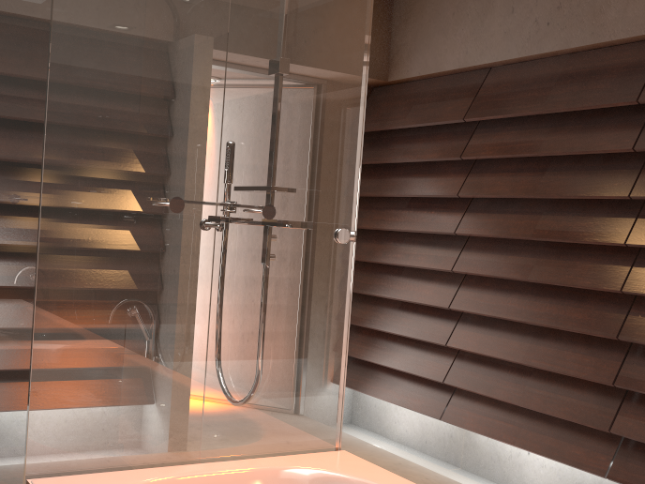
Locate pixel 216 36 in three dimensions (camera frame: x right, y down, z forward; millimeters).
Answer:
(-270, -521, 2099)

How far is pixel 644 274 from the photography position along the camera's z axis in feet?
11.1

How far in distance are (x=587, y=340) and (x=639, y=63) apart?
117 cm

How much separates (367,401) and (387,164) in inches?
56.3

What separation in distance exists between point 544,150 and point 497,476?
5.27ft

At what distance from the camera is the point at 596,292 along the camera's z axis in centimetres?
364

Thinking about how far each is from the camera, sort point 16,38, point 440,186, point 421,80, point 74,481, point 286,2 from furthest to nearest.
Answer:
1. point 421,80
2. point 440,186
3. point 16,38
4. point 286,2
5. point 74,481

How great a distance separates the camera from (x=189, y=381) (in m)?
2.11

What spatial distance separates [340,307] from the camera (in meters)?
2.36

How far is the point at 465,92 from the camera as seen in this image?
436 cm

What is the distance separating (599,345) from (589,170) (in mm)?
748

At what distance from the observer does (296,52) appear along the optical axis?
2233mm

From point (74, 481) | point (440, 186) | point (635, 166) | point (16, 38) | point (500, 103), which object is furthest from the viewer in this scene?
point (440, 186)

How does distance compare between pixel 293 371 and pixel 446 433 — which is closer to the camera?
pixel 293 371

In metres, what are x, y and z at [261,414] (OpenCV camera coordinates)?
(-0.17, 0.46, 2.23)

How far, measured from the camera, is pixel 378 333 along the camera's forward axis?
4.85 meters

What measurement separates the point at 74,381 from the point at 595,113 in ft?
8.68

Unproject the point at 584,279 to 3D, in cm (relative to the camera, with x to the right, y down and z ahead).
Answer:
(110, 16, 359)

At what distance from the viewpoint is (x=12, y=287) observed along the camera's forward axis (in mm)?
2701

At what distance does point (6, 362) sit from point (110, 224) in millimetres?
1013

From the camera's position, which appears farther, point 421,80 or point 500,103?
point 421,80

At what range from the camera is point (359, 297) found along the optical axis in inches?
197

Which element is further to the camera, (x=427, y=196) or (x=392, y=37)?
(x=392, y=37)
